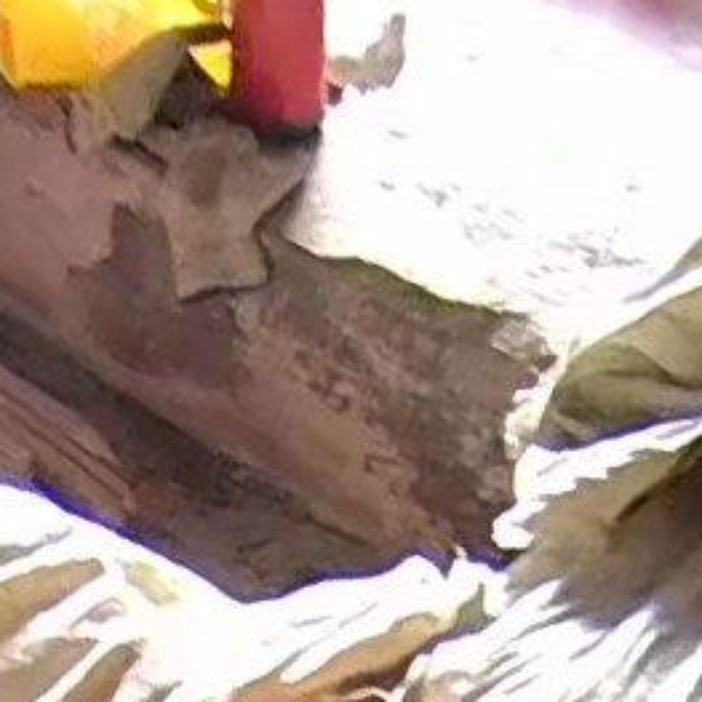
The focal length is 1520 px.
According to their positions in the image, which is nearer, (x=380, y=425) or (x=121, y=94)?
(x=380, y=425)

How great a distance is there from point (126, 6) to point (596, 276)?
489 millimetres

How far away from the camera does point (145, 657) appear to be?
2.265ft

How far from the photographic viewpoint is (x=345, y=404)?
1.202 m

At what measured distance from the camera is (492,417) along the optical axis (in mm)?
1077

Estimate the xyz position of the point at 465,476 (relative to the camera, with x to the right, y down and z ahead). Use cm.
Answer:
(8.3, 9.1, 109.6)

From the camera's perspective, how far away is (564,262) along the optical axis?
1.159 meters

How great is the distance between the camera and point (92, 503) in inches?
48.57

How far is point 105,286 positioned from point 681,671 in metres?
0.751

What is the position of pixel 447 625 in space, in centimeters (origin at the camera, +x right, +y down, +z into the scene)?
(5.3, 15.1, 82.9)

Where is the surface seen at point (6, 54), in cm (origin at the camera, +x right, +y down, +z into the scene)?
(-30.3, -25.9, 135.3)

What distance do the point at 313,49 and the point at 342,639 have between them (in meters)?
0.692

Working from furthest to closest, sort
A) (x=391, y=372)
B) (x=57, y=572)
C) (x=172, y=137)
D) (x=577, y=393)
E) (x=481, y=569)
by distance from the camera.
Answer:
(x=172, y=137), (x=391, y=372), (x=577, y=393), (x=481, y=569), (x=57, y=572)

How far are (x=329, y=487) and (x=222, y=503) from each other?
8.9 centimetres

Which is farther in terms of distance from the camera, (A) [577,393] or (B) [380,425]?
(B) [380,425]

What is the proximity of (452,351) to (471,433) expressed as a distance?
2.50 inches

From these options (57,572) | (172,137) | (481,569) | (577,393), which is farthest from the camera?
(172,137)

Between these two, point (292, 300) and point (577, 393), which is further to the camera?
point (292, 300)

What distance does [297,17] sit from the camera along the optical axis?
1300 millimetres

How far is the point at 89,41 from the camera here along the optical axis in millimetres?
1311

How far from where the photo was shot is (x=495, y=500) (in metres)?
1.098

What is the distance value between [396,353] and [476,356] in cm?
6.6

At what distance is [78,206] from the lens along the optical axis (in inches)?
54.36
